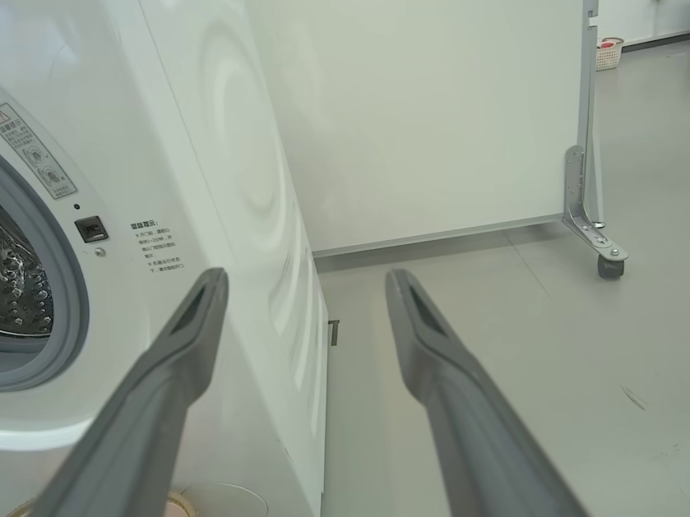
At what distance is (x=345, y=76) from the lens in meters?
0.83

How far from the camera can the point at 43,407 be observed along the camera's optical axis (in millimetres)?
413

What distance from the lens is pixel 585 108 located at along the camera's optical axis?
890mm

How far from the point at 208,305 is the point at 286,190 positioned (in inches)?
24.37

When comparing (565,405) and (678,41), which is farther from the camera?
(678,41)

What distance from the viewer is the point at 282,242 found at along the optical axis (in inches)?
22.67

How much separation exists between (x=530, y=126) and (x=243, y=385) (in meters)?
0.81

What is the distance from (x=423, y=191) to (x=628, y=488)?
64.3 cm

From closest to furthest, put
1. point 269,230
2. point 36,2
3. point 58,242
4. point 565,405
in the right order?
1. point 36,2
2. point 58,242
3. point 269,230
4. point 565,405

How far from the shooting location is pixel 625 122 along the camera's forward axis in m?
1.71

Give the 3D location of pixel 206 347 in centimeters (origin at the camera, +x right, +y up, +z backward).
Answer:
(-3.0, -1.9, -8.4)

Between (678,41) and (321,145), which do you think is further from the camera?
(678,41)

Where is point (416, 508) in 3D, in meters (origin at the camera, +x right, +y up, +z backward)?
(0.095, -0.334, -0.535)

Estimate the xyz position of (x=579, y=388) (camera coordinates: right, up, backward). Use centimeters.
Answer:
(36.4, -20.4, -66.6)

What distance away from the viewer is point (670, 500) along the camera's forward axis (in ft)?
1.64

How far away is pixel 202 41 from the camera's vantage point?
0.39 metres

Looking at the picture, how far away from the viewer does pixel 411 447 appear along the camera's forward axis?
0.62m

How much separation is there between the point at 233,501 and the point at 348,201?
671 millimetres

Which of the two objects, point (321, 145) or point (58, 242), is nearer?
point (58, 242)

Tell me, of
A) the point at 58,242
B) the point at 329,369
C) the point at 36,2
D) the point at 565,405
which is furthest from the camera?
the point at 329,369

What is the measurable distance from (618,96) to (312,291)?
204.3 cm

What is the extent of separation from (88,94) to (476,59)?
76.7 centimetres

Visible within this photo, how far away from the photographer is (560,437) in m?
0.60
